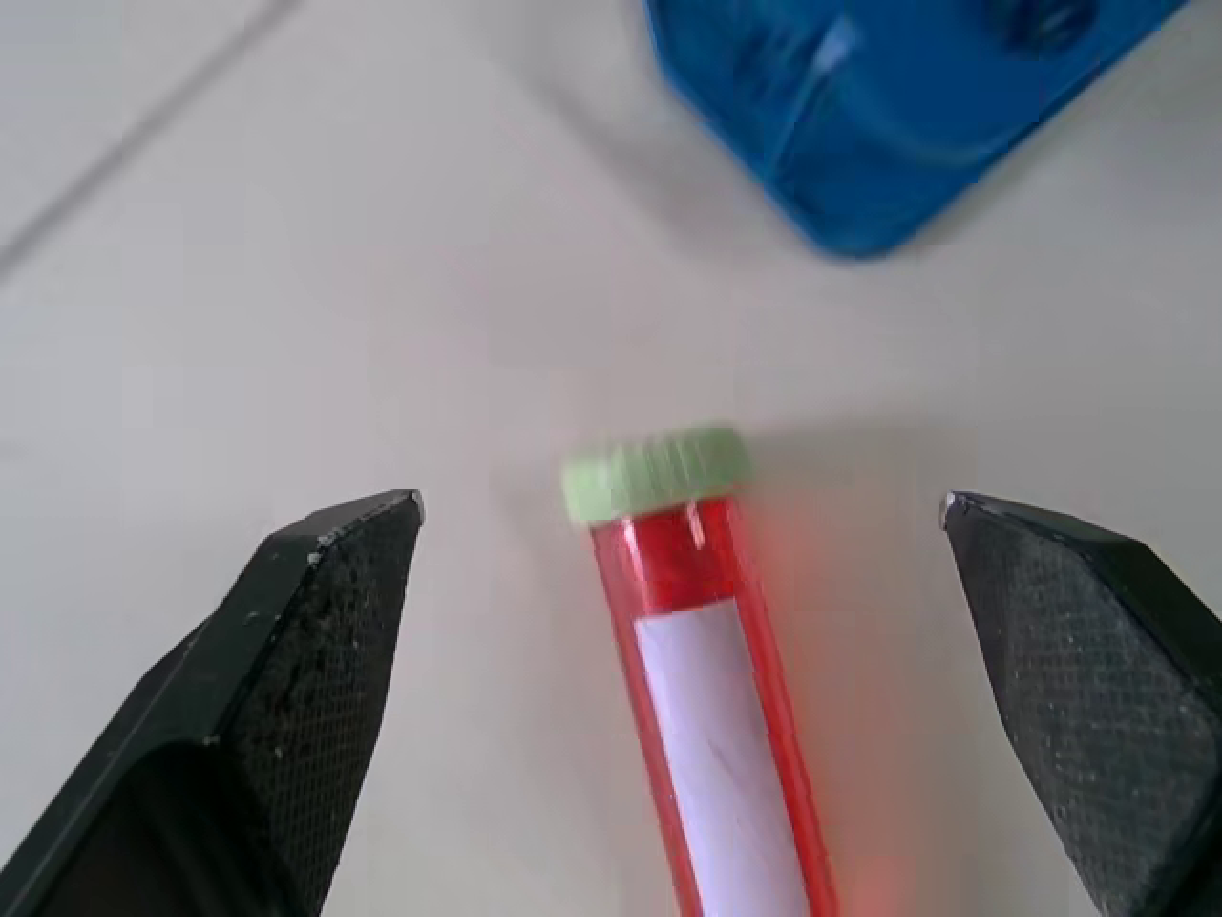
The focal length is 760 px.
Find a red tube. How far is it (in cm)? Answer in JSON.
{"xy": [694, 631], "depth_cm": 13.1}
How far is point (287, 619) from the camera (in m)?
0.065
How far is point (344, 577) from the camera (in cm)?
7.5
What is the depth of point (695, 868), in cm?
12.8
